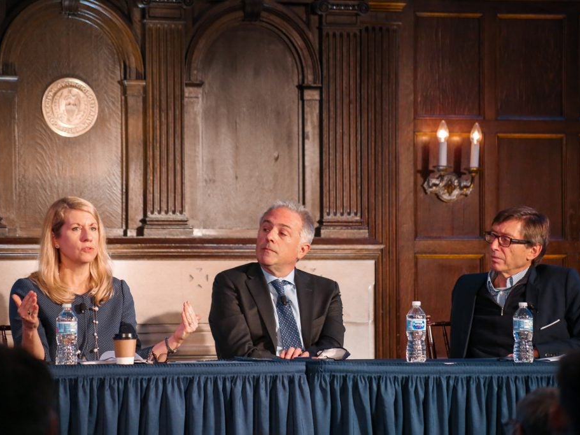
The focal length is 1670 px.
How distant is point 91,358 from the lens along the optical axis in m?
7.42

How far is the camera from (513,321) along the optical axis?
23.8 ft

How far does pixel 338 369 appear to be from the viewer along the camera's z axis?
19.5 feet

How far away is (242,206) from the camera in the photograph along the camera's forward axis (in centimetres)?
1139

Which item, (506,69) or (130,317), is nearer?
(130,317)

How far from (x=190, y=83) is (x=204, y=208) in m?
0.85

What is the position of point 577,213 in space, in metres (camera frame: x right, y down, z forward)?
(2.04, -0.03, 11.87)

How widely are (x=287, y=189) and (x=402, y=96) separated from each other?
1.05 meters

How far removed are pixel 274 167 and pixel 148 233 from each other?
3.53ft

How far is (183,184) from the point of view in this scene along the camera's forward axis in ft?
36.5

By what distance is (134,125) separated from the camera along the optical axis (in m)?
11.1

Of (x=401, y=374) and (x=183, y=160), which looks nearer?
(x=401, y=374)

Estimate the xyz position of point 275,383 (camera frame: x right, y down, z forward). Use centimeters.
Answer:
(-5, 58, 587)

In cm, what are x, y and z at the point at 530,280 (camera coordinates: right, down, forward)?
(112, 29, 780)

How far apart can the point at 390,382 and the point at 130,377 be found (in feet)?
3.02

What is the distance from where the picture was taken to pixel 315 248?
11038 mm

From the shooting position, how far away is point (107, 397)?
571 centimetres

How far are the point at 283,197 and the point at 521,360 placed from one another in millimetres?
4986

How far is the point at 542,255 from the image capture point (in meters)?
8.02

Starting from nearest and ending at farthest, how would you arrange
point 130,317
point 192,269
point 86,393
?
1. point 86,393
2. point 130,317
3. point 192,269

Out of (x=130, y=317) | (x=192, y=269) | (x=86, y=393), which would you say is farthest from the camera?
(x=192, y=269)

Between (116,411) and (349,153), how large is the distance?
591cm

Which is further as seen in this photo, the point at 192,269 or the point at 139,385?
the point at 192,269
